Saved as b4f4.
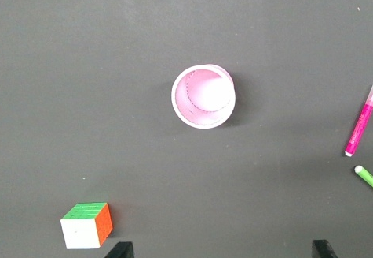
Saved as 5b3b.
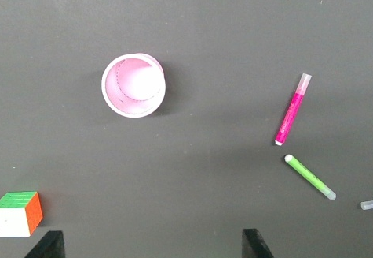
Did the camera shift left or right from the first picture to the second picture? Right
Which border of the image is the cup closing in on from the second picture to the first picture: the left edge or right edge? Right edge
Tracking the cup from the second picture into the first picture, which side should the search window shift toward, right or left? Right
